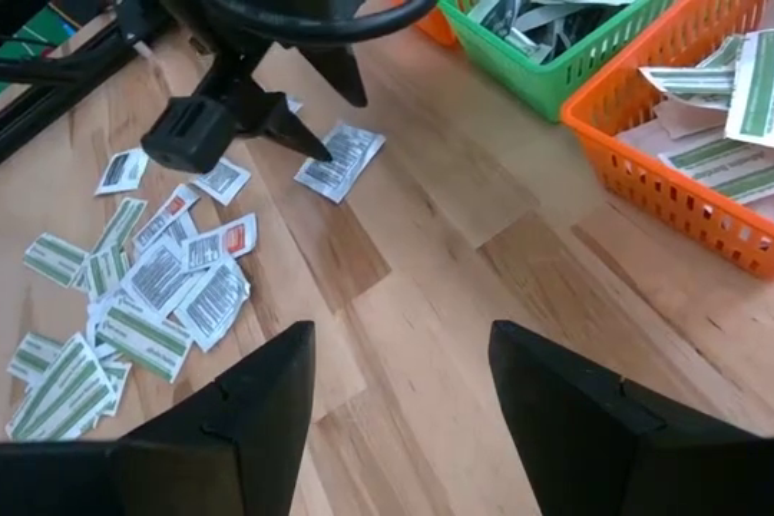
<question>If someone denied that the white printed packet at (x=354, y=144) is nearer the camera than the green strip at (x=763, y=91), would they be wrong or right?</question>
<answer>right</answer>
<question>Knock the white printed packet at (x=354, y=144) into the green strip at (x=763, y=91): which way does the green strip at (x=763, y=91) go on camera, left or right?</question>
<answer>right</answer>
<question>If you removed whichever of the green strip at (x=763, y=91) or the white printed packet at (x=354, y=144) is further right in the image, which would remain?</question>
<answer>the white printed packet</answer>
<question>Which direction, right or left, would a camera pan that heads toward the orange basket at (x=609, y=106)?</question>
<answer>right</answer>
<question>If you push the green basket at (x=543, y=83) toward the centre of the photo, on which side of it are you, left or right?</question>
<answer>right</answer>
